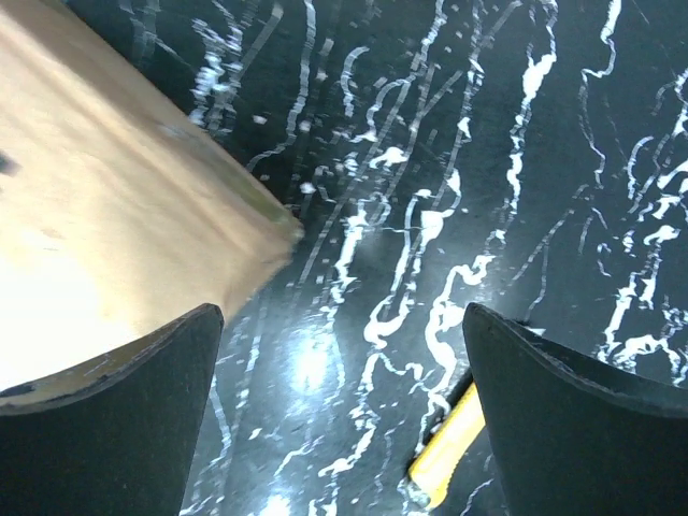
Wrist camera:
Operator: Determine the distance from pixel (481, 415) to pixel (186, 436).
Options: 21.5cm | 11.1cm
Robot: 21.5cm
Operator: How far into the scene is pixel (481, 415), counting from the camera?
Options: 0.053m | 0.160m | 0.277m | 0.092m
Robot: 0.277m
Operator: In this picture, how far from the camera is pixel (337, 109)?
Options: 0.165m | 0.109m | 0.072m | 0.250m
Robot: 0.250m
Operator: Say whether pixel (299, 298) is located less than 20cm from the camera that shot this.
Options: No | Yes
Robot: No
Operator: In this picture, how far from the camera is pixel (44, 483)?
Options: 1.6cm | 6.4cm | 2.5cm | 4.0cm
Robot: 6.4cm
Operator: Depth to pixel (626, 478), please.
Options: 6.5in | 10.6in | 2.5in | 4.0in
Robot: 2.5in
